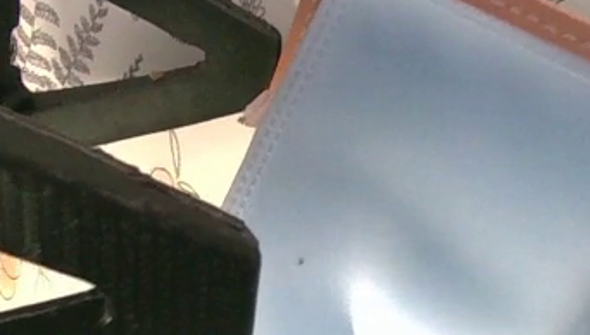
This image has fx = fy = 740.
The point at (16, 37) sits 202 millimetres from the camera.
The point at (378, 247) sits 117 millimetres from the camera.
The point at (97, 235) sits 69 millimetres from the camera.
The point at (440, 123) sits 112 millimetres from the camera.
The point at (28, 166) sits 65 millimetres from the camera.
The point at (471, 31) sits 110 millimetres from the camera.
